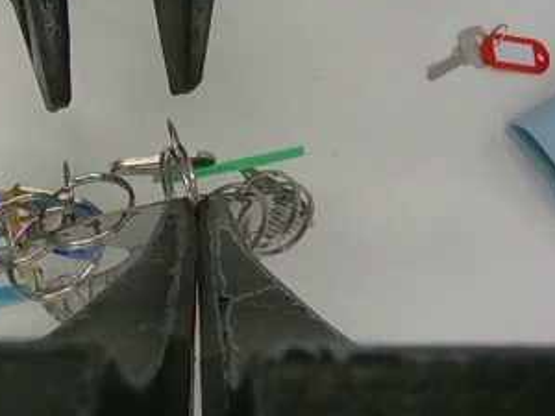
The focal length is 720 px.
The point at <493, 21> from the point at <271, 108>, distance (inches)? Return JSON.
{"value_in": 6.3}
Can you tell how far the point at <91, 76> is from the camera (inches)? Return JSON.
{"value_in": 13.4}
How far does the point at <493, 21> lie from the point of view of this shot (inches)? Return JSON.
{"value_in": 17.3}
